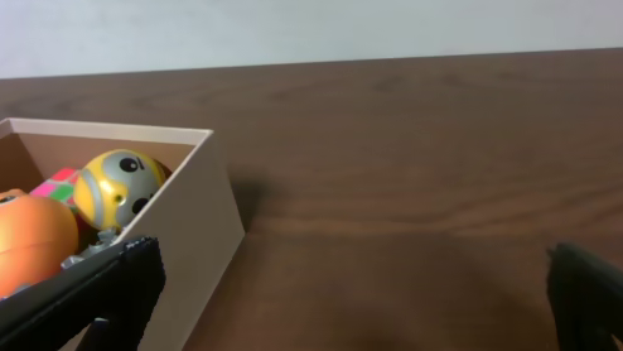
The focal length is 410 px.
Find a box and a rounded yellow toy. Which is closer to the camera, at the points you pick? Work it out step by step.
Box: at (4, 160), depth ≈ 30.7 cm
Rounded yellow toy: at (121, 178), depth ≈ 27.2 cm
Compare the depths: 27.2 < 30.7
Answer: rounded yellow toy
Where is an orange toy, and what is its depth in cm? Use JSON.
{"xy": [13, 231], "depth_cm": 22.9}
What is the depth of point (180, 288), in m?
0.253
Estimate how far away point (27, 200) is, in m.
0.246
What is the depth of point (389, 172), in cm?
38.8
